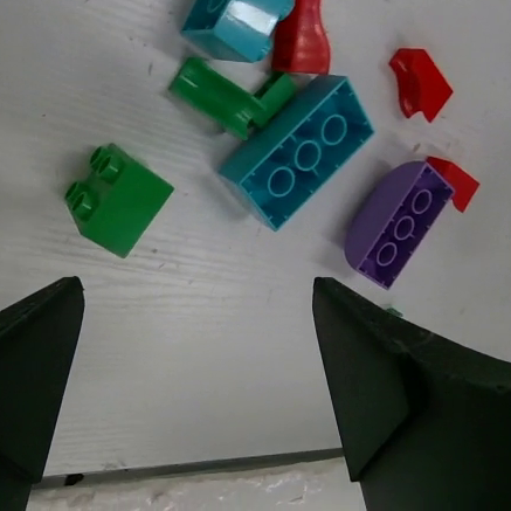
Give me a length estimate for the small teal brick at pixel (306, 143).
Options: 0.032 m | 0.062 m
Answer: 0.062 m
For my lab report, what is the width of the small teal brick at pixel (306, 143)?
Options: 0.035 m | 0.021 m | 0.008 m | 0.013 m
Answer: 0.035 m
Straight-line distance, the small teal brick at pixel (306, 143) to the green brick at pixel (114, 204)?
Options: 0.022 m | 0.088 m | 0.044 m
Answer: 0.088 m
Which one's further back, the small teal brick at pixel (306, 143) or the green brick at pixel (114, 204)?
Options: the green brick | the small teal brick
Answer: the small teal brick
